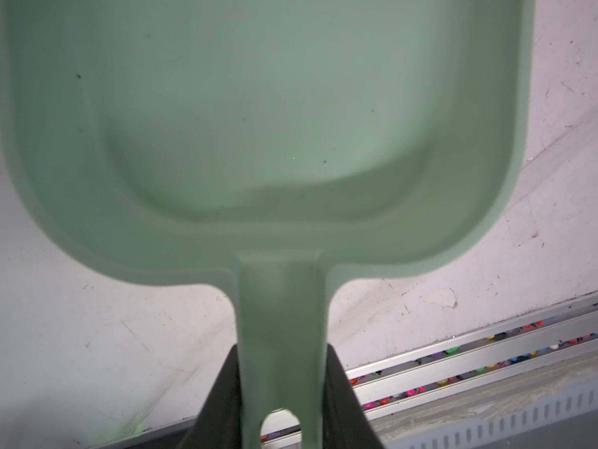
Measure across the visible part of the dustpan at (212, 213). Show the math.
True size ≈ 12.5 cm
Edge pixels: (29, 213), (500, 213)
Size in the image = 500 - 29 = 471 px
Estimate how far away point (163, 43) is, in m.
0.09
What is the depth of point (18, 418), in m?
0.19
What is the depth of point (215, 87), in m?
0.09
